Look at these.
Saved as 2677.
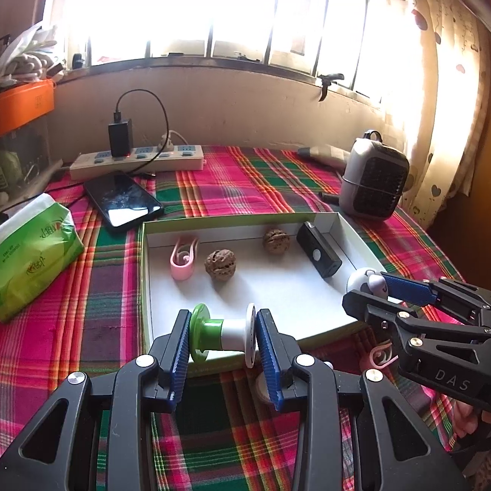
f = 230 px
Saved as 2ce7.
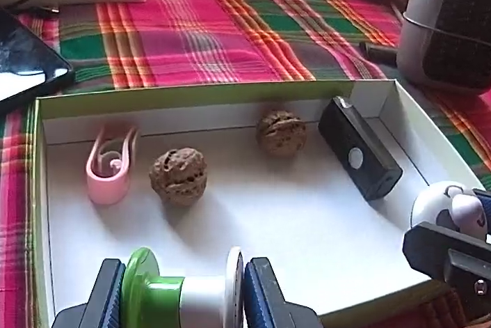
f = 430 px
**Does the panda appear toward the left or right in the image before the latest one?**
right

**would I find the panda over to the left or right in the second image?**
right

